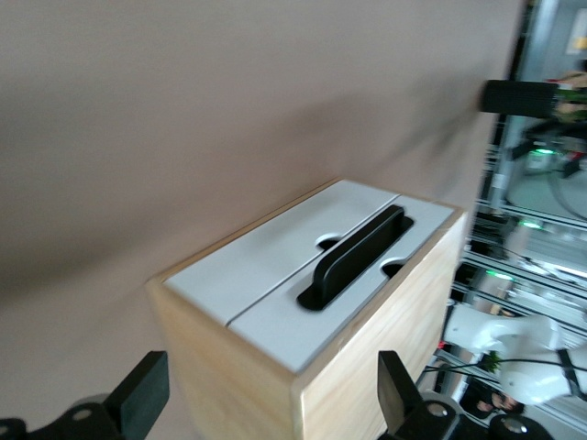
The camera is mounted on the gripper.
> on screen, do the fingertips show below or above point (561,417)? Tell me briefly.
The fingertips appear above point (561,417) in the photo.
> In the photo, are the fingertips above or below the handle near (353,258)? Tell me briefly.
The fingertips appear below the handle near (353,258) in the photo.
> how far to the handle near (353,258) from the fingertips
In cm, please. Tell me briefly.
The distance from the fingertips to the handle near (353,258) is 20.1 centimetres.
